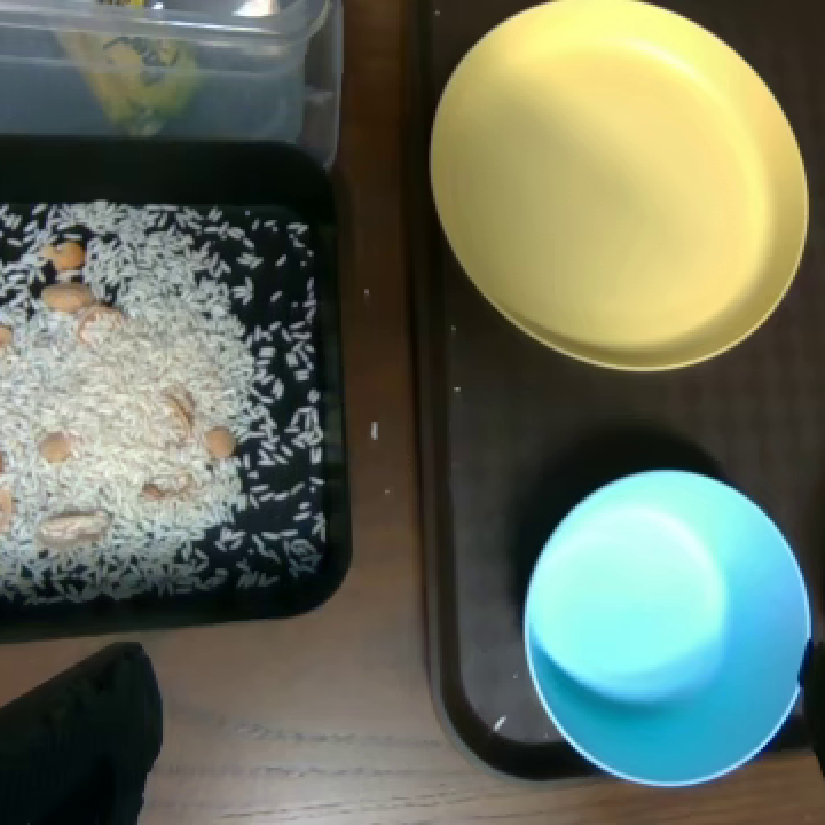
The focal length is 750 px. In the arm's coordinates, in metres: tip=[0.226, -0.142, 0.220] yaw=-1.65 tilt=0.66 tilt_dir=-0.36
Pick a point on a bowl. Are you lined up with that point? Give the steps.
Bowl: pixel (665, 596)
Where the gripper would land if lowered straight down: (355, 584)
Offset right in the picture ≈ 0.134 m
Offset up in the picture ≈ -0.005 m
Picture right, in the arm's axes = (cos(yaw), sin(yaw)) = (cos(-1.65), sin(-1.65)) = (-0.079, -0.997)
Picture up, in the arm's axes = (-sin(yaw), cos(yaw)) = (0.997, -0.079)
Move = offset right * picture right + offset up * picture up = 0.134 * (-0.079, -0.997) + (-0.005) * (0.997, -0.079) = (-0.016, -0.133) m
New position = tip + move = (0.226, -0.142) + (-0.016, -0.133) = (0.210, -0.275) m
Length of the move = sqrt((-0.016)^2 + (-0.133)^2) = 0.134 m
Lined up (within 0.02 m)? 0.134 >= 0.02, so no
